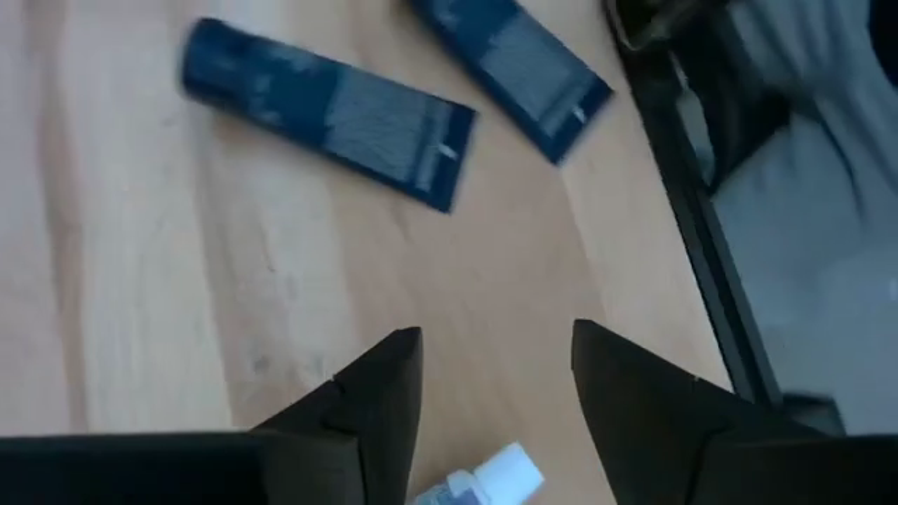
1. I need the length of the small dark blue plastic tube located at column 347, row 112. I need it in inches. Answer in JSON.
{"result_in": 4}
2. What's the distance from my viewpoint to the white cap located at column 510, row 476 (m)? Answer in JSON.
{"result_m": 0.14}
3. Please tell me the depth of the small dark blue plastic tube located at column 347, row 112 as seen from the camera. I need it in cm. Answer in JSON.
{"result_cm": 16}
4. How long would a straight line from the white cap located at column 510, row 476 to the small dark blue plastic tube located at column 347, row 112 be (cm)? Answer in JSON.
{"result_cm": 13}
